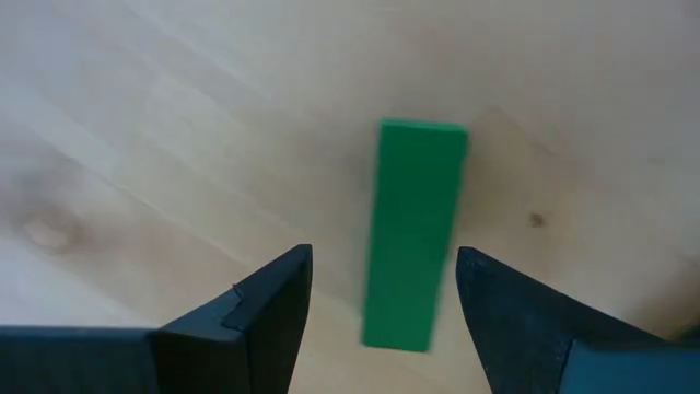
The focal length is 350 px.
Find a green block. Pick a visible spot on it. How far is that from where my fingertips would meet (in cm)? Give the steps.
Where the fingertips would meet: at (386, 262), depth ≈ 11.0 cm
Green block: at (415, 234), depth ≈ 12.7 cm
Forward = object depth - fingertip depth = 12.7 - 11.0 = 1.7 cm
Right of the fingertips ≈ 1.2 cm
Down from the fingertips ≈ -0.7 cm
Straight-line distance = √(forward² + right² + down²) = √(1.7² + 1.2² + (-0.7)²) = 2.2 cm
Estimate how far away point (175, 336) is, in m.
0.039
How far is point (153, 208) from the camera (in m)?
0.139
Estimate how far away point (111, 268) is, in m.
0.149
